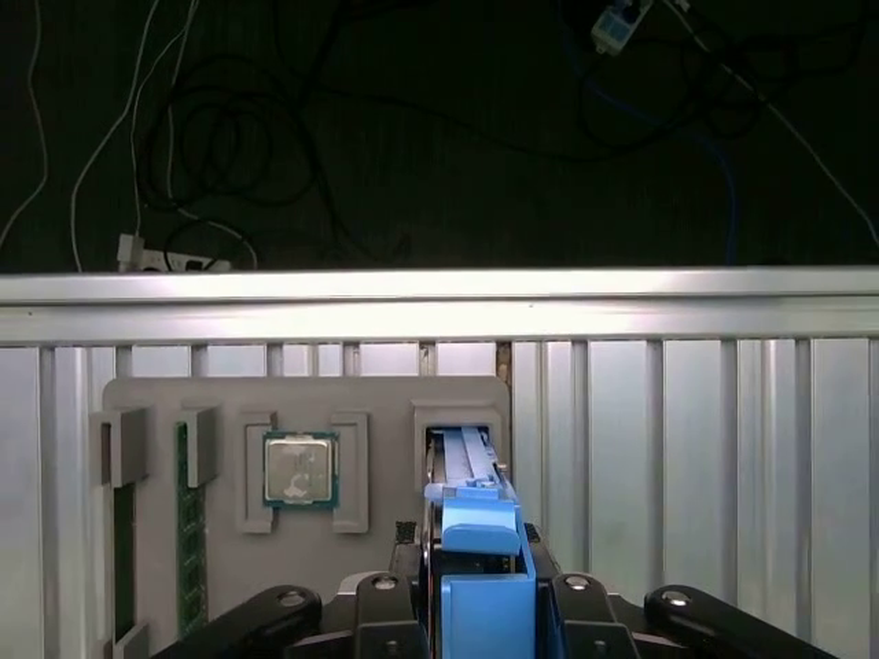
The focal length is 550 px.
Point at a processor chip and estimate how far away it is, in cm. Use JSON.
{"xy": [300, 471], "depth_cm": 26.4}
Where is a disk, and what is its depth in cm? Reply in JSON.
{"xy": [471, 511], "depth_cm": 13.4}
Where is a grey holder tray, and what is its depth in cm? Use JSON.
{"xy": [371, 398], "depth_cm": 27.7}
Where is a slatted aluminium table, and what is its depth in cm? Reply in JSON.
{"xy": [687, 453], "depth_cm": 28.7}
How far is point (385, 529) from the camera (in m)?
0.276
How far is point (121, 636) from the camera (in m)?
0.262
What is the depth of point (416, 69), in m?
1.107
